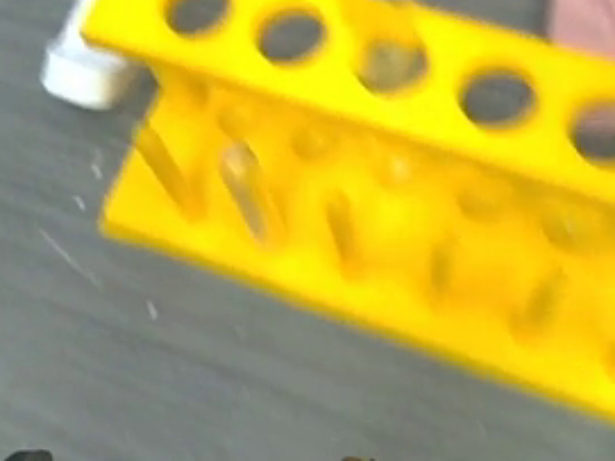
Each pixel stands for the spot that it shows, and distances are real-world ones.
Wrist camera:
Euclidean point (277, 362)–point (407, 230) = 2.6 inches
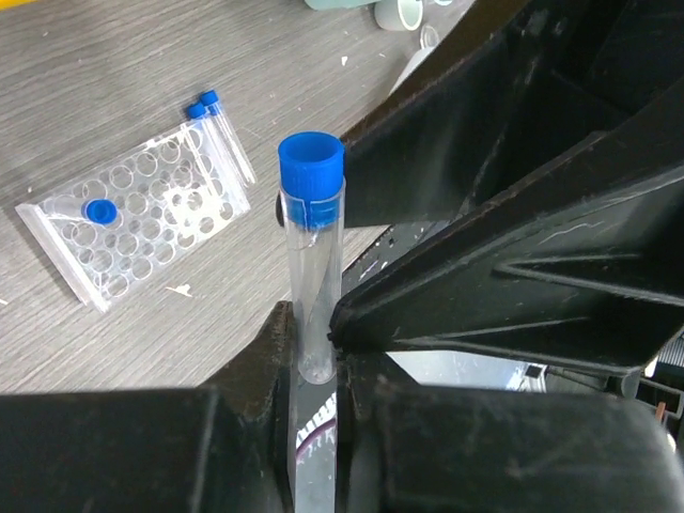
Euclidean point (544, 244)–point (617, 34) = 2.5 inches
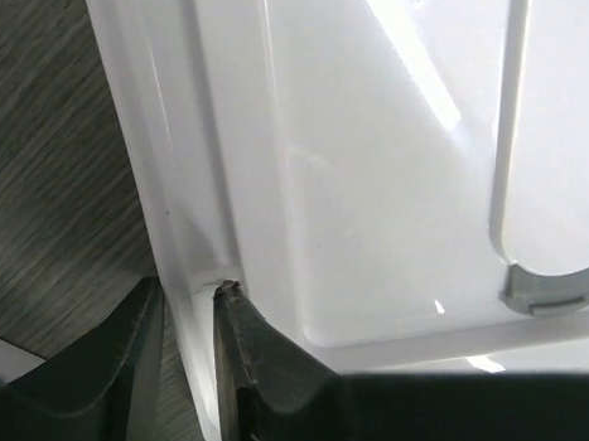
Euclidean point (542, 53)–point (114, 371) = 4.7 inches
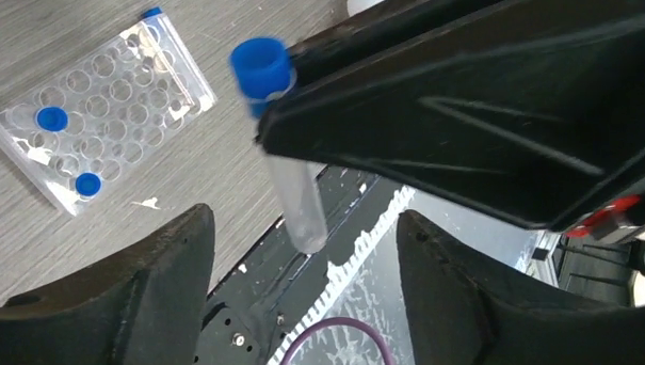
Euclidean point (171, 247)–point (270, 300) = 14.2 inches
